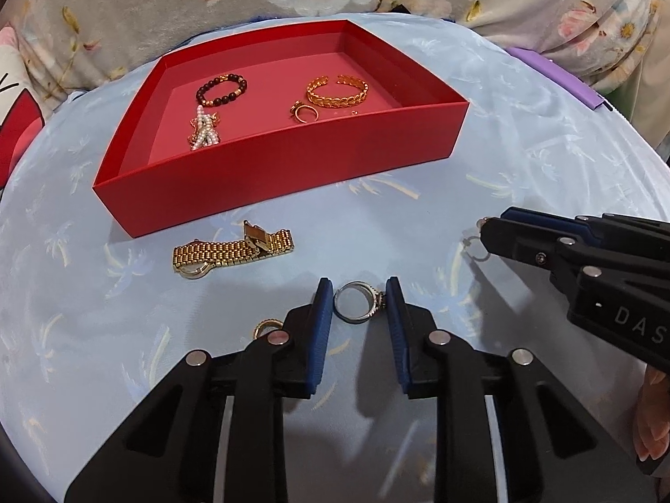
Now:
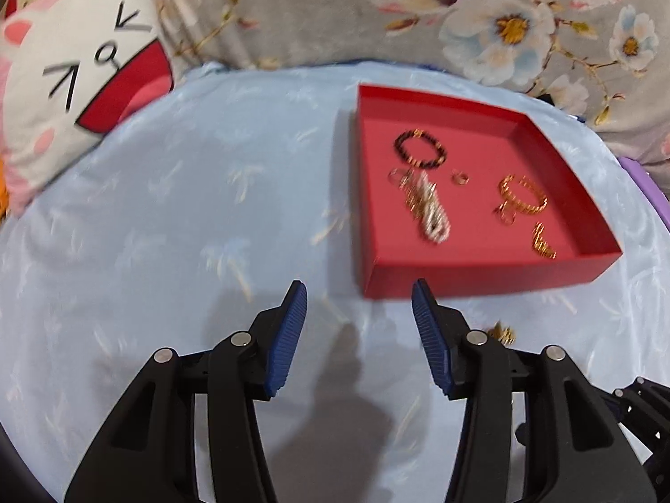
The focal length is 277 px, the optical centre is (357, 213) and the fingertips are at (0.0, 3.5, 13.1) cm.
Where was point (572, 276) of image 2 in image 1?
[400, 151]
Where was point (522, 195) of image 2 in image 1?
[337, 92]
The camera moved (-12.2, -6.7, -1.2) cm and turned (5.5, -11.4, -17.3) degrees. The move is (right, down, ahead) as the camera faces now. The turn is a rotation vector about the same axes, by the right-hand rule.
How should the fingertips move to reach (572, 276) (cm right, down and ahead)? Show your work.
In image 1: (400, 151)
Lens distortion: too large to triangulate
Depth by eye ≈ 17.8 cm
Right of the camera ≈ 18.2 cm
Down from the camera ≈ 5.4 cm
From the fingertips = (right, down, depth) - fingertips = (18.2, 5.4, 17.8) - (0.0, 3.5, 13.1) = (18.2, 1.9, 4.7) cm
Would closing now pinch that exact spot? no
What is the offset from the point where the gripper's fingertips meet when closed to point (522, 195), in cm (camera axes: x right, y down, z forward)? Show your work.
In image 1: (337, 92)
Lens distortion: too large to triangulate
Depth by eye ≈ 27.1 cm
Right of the camera ≈ 18.5 cm
Down from the camera ≈ -2.0 cm
From the fingertips = (right, down, depth) - fingertips = (18.5, -2.0, 27.1) - (0.0, 3.5, 13.1) = (18.5, -5.5, 14.0) cm
Would closing now pinch that exact spot? no
